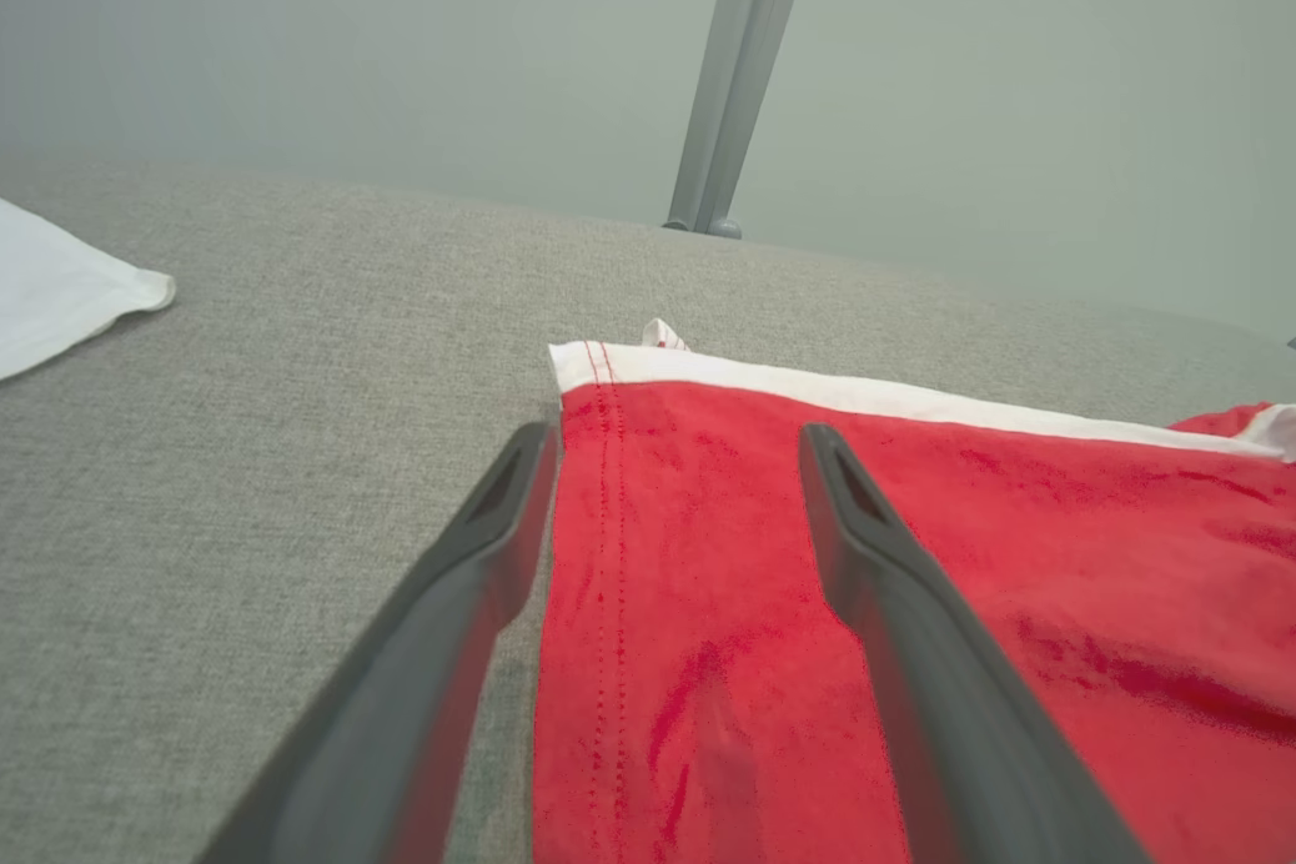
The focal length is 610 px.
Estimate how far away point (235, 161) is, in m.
0.578
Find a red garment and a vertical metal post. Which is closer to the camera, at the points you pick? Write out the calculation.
Red garment: at (1210, 589), depth ≈ 18.0 cm
Vertical metal post: at (711, 144), depth ≈ 62.4 cm
Compare the depths: 18.0 < 62.4
Answer: red garment
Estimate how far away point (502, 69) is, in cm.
55.3
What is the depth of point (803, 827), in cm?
12.6
